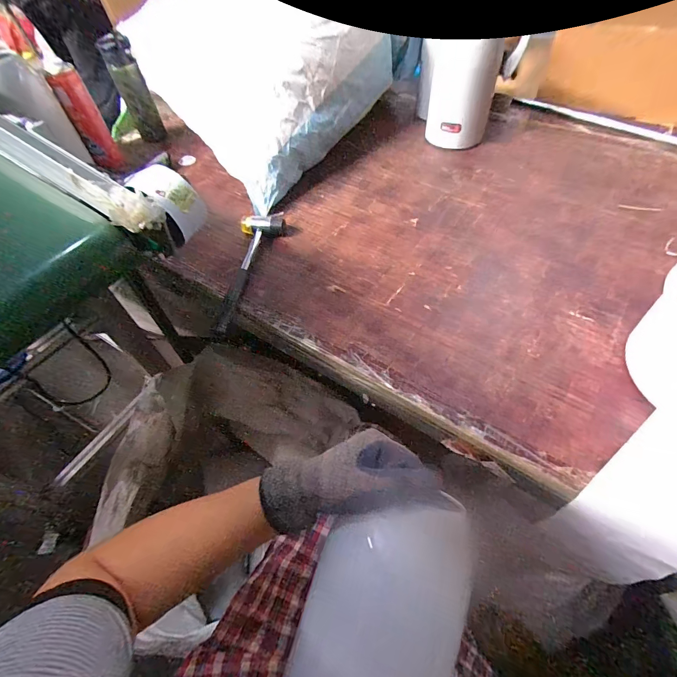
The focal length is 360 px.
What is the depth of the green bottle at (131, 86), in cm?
88.1
